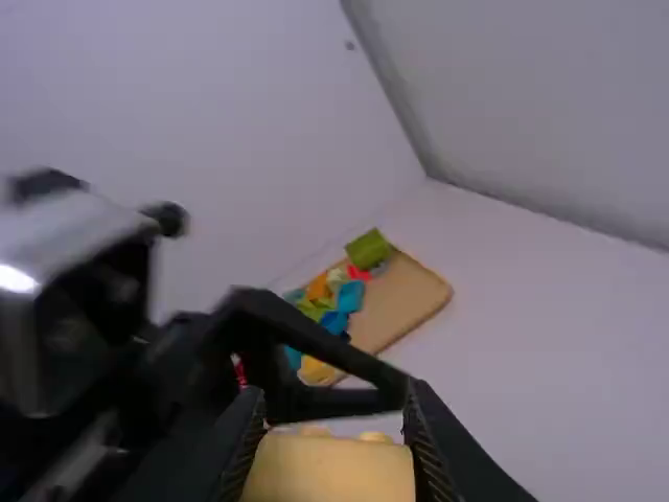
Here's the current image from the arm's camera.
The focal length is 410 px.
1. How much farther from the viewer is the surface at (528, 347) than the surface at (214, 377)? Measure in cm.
23.4
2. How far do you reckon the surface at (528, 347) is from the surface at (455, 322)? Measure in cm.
9.4
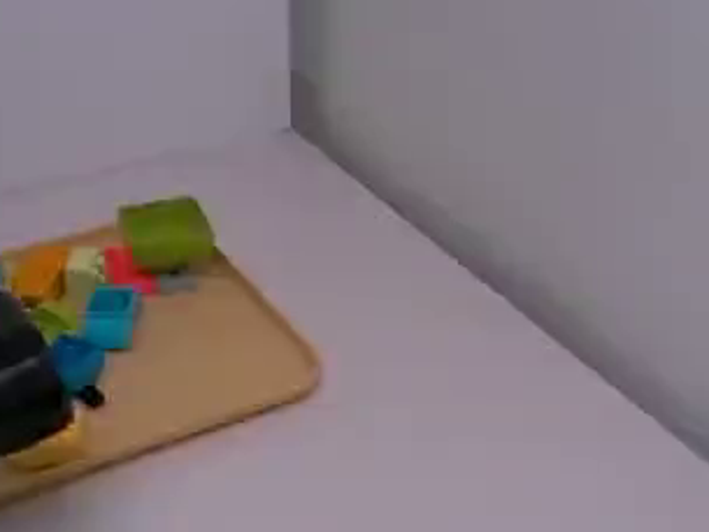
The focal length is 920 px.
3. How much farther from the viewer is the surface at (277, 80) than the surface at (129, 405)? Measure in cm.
35.7
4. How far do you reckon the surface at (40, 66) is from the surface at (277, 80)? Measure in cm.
24.0
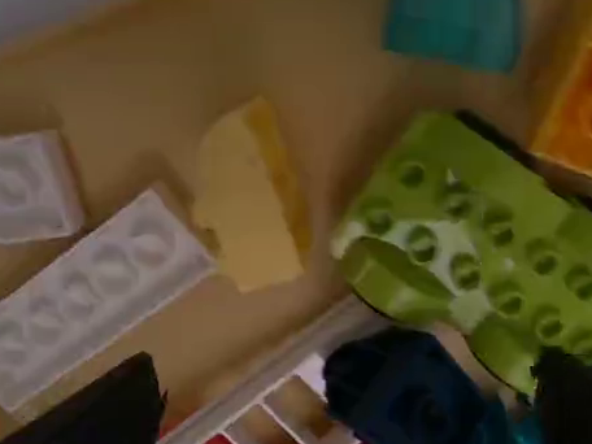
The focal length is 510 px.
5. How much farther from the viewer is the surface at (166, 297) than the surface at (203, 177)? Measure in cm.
3.2
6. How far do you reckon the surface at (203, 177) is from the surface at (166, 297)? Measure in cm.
5.2
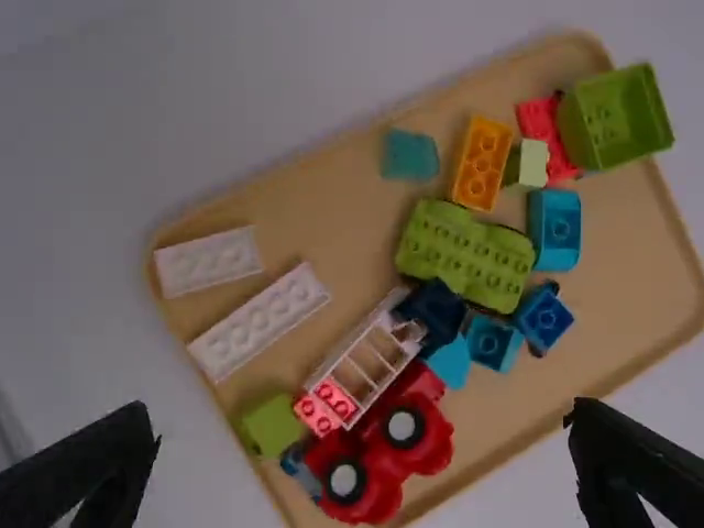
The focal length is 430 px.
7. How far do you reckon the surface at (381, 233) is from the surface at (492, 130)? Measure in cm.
11.3
